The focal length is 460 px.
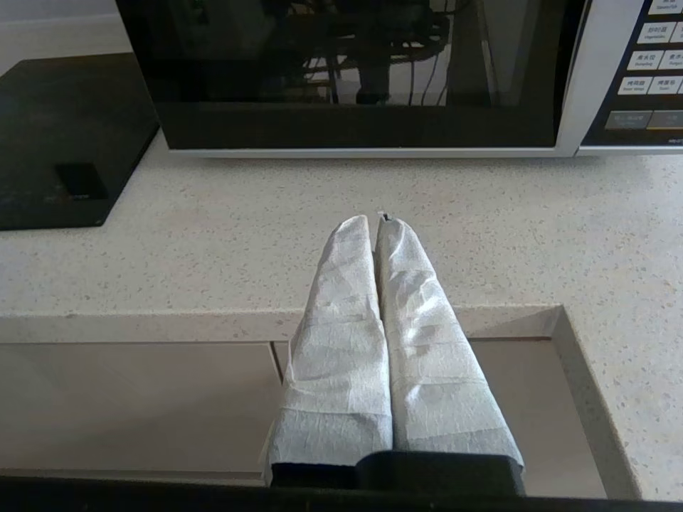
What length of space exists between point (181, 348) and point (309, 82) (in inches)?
10.45

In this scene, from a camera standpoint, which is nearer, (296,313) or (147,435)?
(296,313)

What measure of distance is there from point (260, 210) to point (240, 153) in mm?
77

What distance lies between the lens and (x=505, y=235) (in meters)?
0.399

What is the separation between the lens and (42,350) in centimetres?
39.7

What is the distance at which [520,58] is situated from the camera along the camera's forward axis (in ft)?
1.278

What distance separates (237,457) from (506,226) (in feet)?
1.383

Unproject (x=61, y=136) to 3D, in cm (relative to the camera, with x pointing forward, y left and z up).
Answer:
(55.5, 35.0, 15.0)

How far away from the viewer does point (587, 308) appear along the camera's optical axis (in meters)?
0.345

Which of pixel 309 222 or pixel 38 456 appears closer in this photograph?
pixel 309 222

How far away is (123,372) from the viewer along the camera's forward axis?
16.60 inches

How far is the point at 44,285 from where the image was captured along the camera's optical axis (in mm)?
387

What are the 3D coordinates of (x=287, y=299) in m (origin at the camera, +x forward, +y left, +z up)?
(0.366, 0.044, -0.035)

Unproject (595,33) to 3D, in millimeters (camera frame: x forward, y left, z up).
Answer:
(353, -194, 170)

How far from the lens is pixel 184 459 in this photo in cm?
57.2

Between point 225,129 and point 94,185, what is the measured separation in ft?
0.520

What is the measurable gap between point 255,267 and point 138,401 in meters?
0.206

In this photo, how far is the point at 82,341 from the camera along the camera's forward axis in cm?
38.7

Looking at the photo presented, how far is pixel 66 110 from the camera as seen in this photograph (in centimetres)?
60.0

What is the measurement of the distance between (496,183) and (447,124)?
0.075 m
